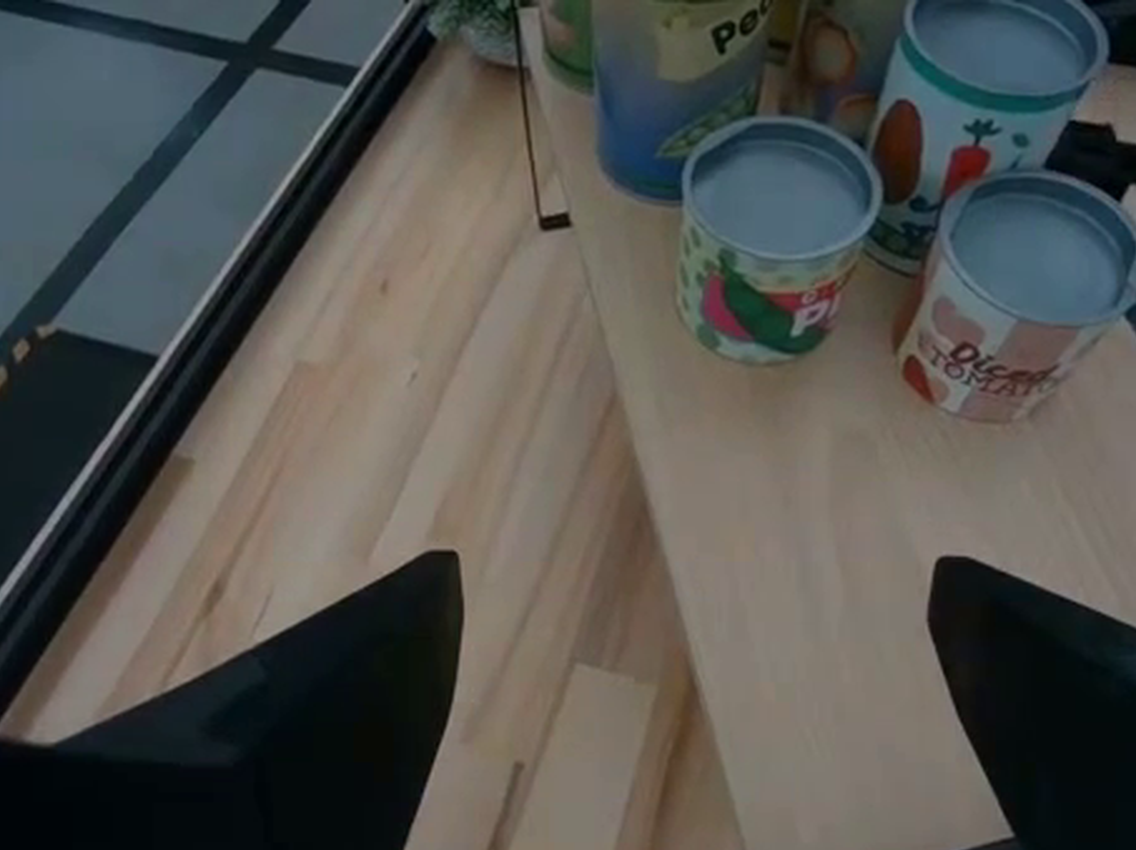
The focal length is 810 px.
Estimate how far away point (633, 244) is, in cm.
32.6
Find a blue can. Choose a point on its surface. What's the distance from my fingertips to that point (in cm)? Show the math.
Where the fingertips would meet: at (715, 602), depth ~ 11.0 cm
Blue can: at (680, 51), depth ~ 26.7 cm
Ahead = object depth - fingertip depth = 26.7 - 11.0 = 15.7 cm
Right of the fingertips ~ 0.3 cm
Down from the fingertips ~ -15.4 cm
Distance = sqrt(ahead**2 + right**2 + down**2) = sqrt(15.7**2 + 0.3**2 + (-15.4)**2) = 22.0 cm
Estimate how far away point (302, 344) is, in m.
0.49
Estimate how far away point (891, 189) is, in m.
0.29
